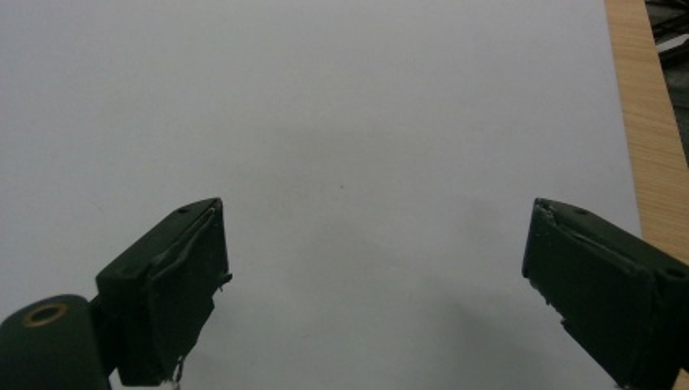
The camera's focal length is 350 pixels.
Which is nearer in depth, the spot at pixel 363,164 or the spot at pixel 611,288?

spot at pixel 611,288

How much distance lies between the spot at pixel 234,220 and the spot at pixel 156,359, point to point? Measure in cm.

9

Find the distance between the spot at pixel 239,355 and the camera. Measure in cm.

12

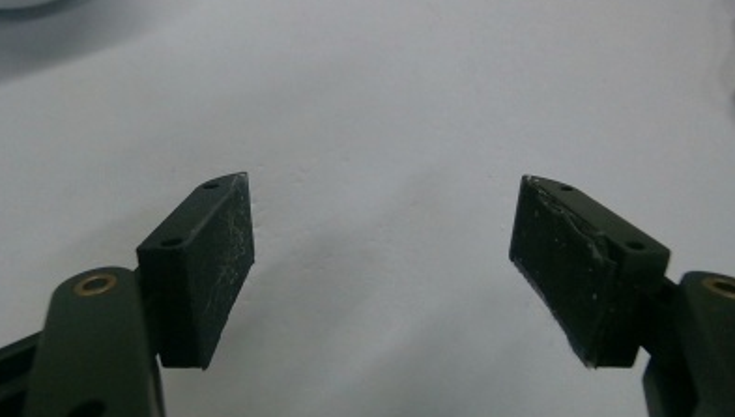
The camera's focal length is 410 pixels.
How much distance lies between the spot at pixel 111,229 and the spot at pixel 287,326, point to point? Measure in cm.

6

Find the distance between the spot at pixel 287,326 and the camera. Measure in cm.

12

